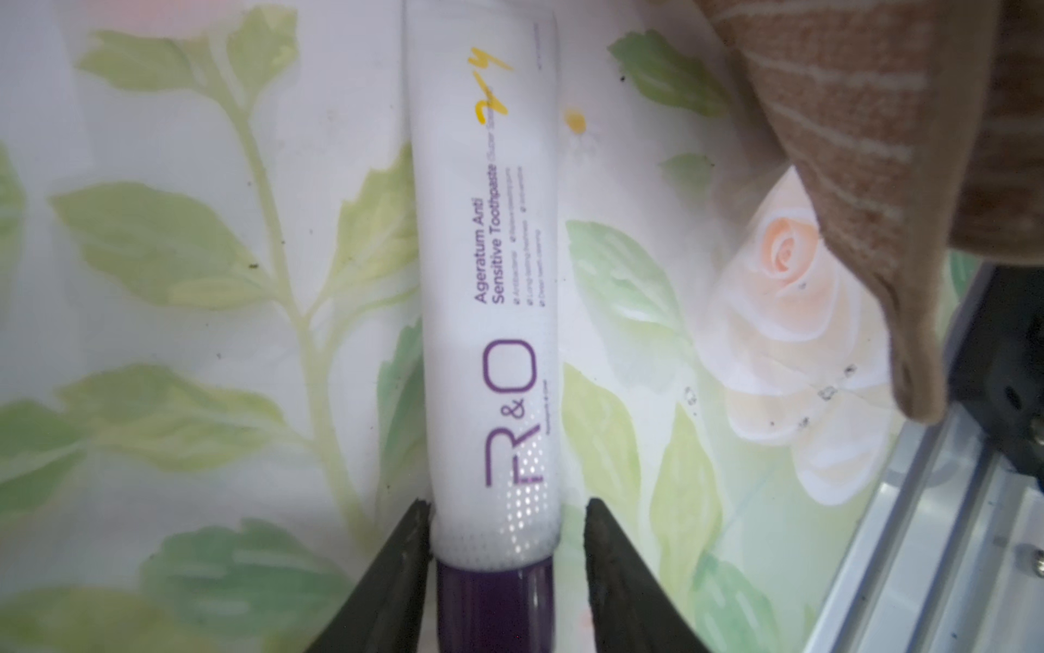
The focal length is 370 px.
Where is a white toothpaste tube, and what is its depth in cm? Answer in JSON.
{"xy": [480, 46], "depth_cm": 10.4}
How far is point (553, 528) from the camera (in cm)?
8.6
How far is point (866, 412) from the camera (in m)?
0.137
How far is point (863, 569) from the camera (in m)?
0.128
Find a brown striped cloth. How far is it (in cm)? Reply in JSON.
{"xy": [900, 89], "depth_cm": 6.6}
